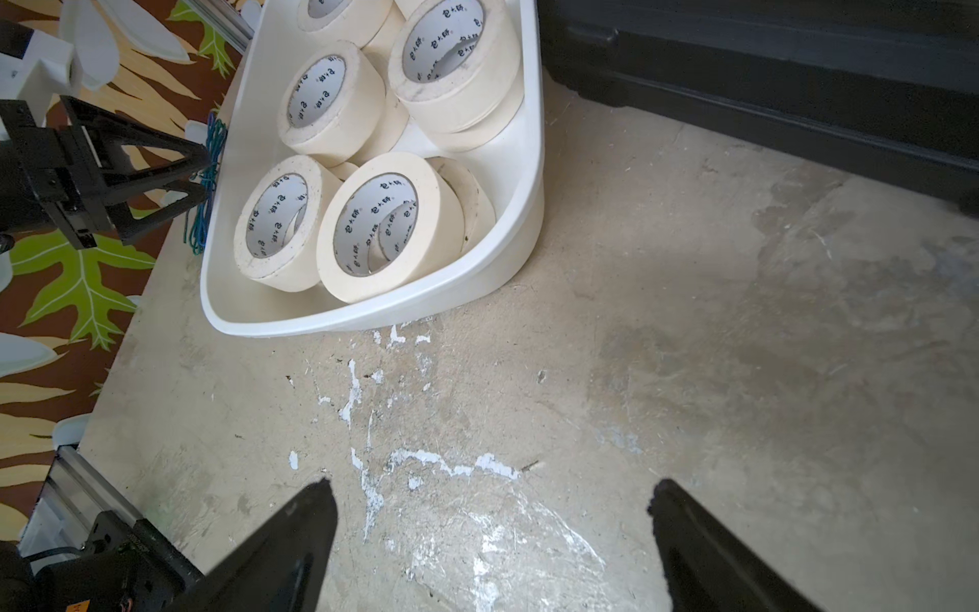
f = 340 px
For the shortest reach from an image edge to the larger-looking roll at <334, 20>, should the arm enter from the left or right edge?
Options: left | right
left
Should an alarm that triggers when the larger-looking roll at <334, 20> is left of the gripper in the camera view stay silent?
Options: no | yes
no
